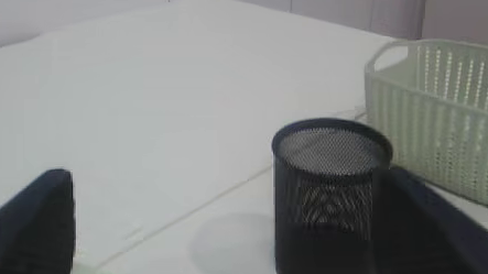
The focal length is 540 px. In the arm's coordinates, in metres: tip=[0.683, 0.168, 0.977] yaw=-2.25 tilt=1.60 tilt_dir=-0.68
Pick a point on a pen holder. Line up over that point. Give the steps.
Pen holder: pixel (329, 207)
Spot straight below the gripper: below the picture
Gap right in the picture ~ 0.070 m
Gap up in the picture ~ 0.201 m
Picture right, in the arm's axes = (cos(yaw), sin(yaw)) = (cos(-2.25), sin(-2.25)) = (-0.628, -0.778)
Picture up, in the arm's axes = (-sin(yaw), cos(yaw)) = (0.778, -0.628)
Move = gap right * picture right + gap up * picture up = 0.070 * (-0.628, -0.778) + 0.201 * (0.778, -0.628) = (0.112, -0.181) m
Goal = tip + move = (0.683, 0.168) + (0.112, -0.181) = (0.795, -0.013) m
Length of the move = sqrt(0.112**2 + (-0.181)**2) = 0.213 m
Lined up before moving (within 0.02 m)? 0.213 >= 0.02, so no
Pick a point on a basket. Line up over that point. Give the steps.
Basket: pixel (473, 120)
Spot straight below the gripper: below the picture
Gap right in the picture ~ 0.206 m
Gap up in the picture ~ 0.304 m
Picture right, in the arm's axes = (cos(yaw), sin(yaw)) = (cos(-2.25), sin(-2.25)) = (-0.628, -0.778)
Picture up, in the arm's axes = (-sin(yaw), cos(yaw)) = (0.778, -0.628)
Move = gap right * picture right + gap up * picture up = 0.206 * (-0.628, -0.778) + 0.304 * (0.778, -0.628) = (0.107, -0.351) m
Goal = tip + move = (0.683, 0.168) + (0.107, -0.351) = (0.790, -0.183) m
Length of the move = sqrt(0.107**2 + (-0.351)**2) = 0.367 m
Lined up before moving (within 0.02 m)? 0.367 >= 0.02, so no
